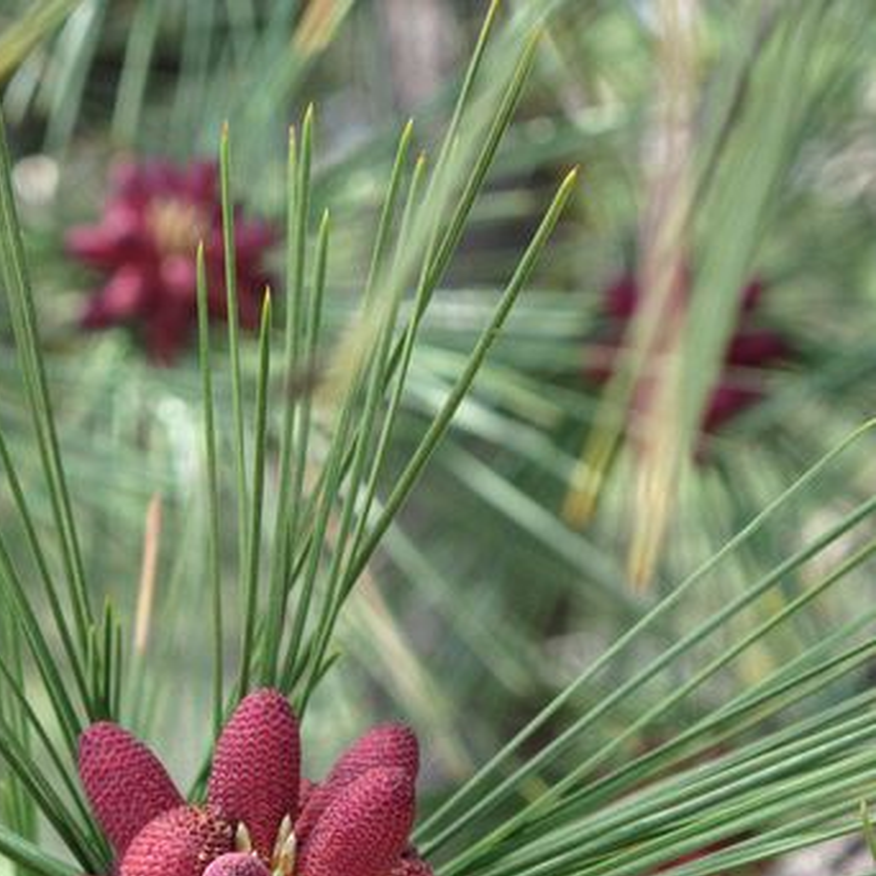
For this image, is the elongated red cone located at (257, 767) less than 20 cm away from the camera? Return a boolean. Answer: False
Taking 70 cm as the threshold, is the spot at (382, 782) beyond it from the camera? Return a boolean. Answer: False
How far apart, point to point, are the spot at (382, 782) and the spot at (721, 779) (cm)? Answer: 4
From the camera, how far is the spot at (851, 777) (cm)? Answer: 33
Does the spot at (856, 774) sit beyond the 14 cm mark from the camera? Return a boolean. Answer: True
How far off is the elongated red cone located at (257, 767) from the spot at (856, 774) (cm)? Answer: 6
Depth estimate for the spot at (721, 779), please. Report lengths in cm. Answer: 34
